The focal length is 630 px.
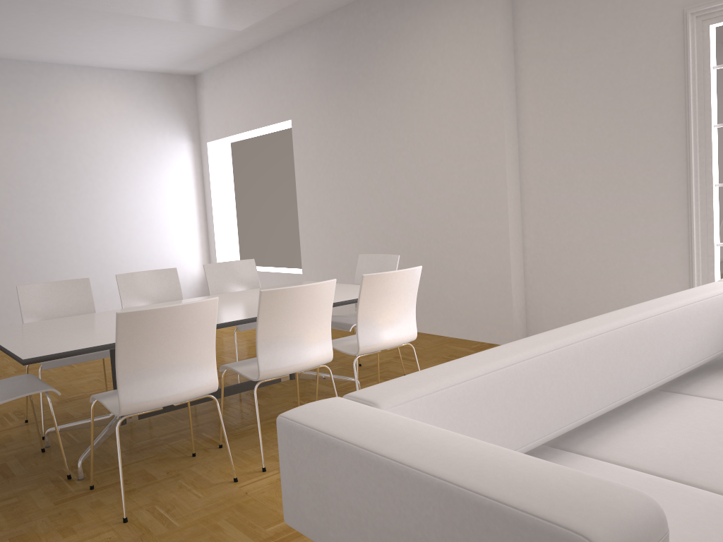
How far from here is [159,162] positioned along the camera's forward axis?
9321 millimetres

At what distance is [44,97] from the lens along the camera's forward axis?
831cm

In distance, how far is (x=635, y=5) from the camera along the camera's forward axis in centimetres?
458

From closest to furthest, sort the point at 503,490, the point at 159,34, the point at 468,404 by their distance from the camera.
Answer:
the point at 503,490
the point at 468,404
the point at 159,34

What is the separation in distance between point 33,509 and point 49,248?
6.21 metres

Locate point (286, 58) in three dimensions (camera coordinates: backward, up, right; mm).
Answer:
(-7727, 2466, -928)

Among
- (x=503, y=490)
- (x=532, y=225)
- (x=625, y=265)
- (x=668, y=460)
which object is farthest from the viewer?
(x=532, y=225)

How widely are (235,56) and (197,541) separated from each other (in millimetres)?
7331

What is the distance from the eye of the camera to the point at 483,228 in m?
5.63

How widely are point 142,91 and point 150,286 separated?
17.5 feet

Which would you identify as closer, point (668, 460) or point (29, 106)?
point (668, 460)

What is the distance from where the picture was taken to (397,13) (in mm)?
6188

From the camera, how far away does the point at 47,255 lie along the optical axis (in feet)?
27.4

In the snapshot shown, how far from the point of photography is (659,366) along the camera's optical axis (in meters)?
2.20

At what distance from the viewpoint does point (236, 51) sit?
841cm

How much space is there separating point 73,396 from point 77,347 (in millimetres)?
2124

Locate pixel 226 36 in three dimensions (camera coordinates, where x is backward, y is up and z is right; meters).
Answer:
(-7.66, 2.71, -1.65)

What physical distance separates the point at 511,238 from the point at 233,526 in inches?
142

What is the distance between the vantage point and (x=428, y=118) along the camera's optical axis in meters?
6.01

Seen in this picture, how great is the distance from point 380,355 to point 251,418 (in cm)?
174

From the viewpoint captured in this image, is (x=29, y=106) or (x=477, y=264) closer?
(x=477, y=264)

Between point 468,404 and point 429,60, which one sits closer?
point 468,404

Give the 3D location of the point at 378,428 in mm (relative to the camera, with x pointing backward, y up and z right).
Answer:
(-1255, -343, 35)
